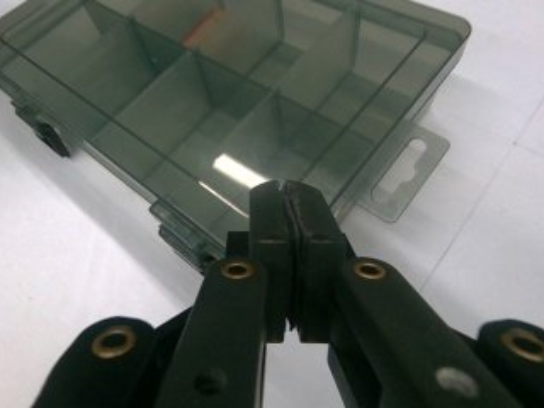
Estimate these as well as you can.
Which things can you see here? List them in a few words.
Clear compartment box, black gripper, white surface
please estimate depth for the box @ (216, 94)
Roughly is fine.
The camera is 18 centimetres from the box @ (216, 94).
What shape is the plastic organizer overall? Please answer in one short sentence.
It is rectangular with rounded corners.
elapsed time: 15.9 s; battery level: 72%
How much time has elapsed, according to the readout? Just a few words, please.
15.9 s
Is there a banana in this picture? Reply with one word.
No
